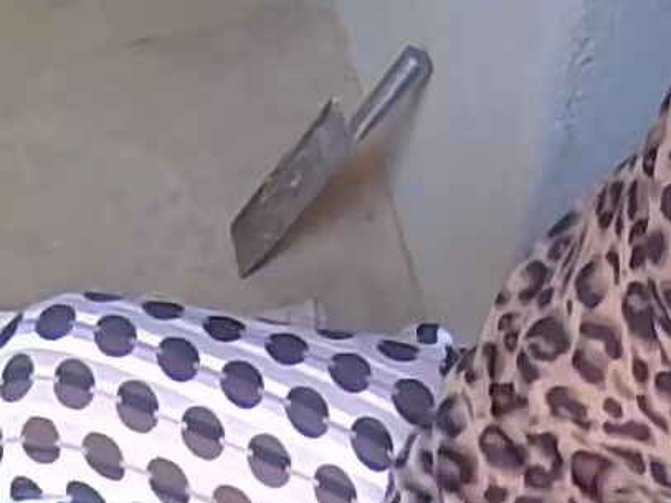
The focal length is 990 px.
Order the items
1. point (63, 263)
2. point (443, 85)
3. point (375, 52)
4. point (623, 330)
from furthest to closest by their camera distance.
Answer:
1. point (375, 52)
2. point (63, 263)
3. point (443, 85)
4. point (623, 330)

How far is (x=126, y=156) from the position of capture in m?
1.256

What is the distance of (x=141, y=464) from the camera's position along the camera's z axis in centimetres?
42.6

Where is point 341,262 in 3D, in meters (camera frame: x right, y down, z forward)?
(0.006, 0.011, 1.104)

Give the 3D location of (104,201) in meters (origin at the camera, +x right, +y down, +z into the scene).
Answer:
(-0.271, -0.060, 1.156)

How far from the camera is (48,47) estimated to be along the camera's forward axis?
4.385 ft

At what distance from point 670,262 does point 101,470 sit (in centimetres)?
26.6

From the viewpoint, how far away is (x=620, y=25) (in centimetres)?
60.7

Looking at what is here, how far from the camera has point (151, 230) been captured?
1.148 meters

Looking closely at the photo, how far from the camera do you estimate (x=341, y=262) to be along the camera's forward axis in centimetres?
110.4

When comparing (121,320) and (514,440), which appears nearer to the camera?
(514,440)

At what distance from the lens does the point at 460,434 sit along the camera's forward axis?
0.371 meters

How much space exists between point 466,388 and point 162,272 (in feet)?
2.648

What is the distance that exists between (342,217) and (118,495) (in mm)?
761

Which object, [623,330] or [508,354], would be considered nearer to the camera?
[623,330]

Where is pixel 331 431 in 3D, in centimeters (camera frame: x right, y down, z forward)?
(-0.2, 7.5, 42.7)

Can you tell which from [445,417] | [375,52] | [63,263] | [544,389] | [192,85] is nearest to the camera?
[544,389]

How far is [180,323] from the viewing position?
17.67 inches

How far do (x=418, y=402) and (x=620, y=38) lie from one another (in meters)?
0.303

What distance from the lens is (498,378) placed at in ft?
1.203

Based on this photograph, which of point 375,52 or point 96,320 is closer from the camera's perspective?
point 96,320

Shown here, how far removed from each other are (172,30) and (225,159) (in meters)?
0.270

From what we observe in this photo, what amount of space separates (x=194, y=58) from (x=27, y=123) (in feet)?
0.942
